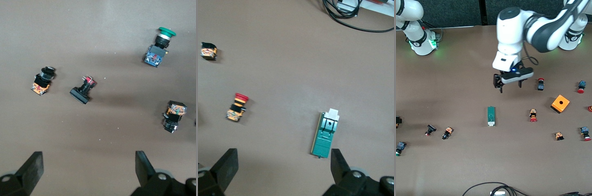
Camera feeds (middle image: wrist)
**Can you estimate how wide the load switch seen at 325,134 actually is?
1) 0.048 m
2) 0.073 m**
1

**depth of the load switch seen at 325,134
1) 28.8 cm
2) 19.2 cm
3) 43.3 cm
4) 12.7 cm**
3

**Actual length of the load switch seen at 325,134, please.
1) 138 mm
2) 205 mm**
1

